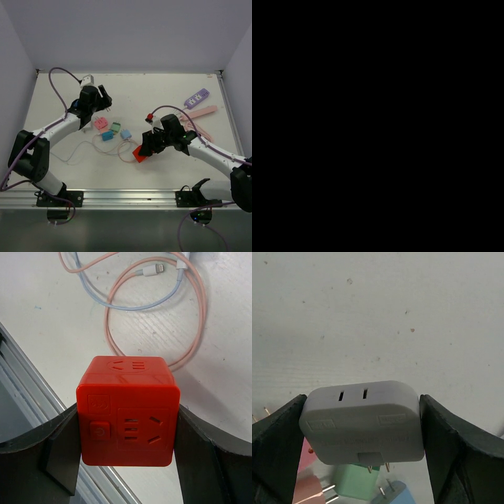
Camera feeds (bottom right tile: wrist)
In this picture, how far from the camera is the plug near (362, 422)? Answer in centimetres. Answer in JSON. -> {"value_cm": 12.1}
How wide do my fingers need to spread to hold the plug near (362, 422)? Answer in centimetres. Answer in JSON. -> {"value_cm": 6.2}
